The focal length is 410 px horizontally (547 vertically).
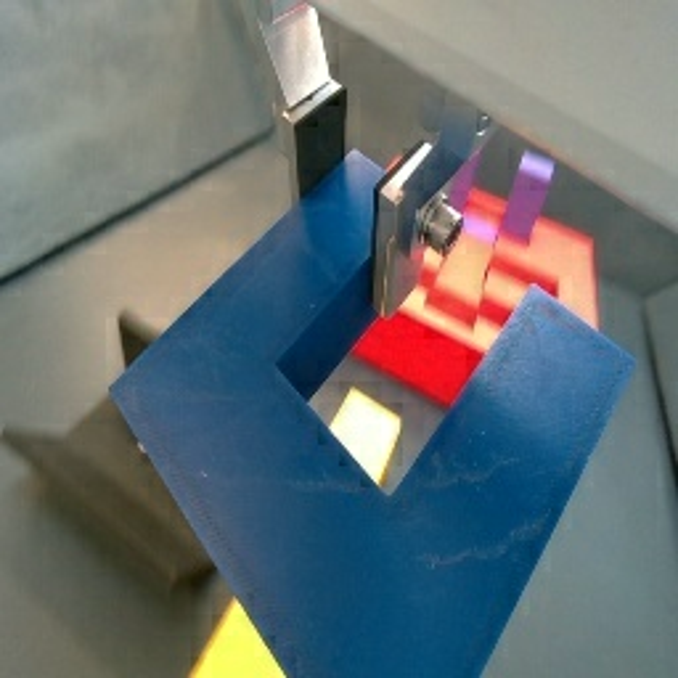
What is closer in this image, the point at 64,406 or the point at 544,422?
the point at 544,422

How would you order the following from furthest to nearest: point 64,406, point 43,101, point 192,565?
point 43,101 → point 64,406 → point 192,565

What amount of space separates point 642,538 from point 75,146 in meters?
0.553

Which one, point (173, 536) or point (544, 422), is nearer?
point (544, 422)

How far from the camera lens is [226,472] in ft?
0.358

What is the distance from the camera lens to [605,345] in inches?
4.75

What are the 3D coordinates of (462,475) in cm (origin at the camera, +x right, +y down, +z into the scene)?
(3.3, 2.6, 10.5)

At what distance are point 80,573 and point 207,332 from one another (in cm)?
16.4

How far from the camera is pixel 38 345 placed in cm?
31.2

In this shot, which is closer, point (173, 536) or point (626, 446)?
point (173, 536)

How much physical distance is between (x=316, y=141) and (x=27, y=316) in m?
0.302

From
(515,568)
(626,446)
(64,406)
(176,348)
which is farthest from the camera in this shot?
(626,446)

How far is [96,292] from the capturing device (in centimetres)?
35.9

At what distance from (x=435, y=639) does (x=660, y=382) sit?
1.415ft

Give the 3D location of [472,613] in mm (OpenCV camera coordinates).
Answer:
(32, 46, 92)

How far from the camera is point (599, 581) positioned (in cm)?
26.8

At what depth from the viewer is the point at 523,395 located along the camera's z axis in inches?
4.48

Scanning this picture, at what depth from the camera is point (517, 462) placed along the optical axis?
106 mm

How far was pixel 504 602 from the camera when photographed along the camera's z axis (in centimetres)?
9.2

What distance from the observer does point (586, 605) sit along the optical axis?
256 millimetres

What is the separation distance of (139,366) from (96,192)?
360mm

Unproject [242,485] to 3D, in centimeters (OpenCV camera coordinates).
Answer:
(-2.3, 2.9, 10.7)

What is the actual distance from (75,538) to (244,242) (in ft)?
0.904
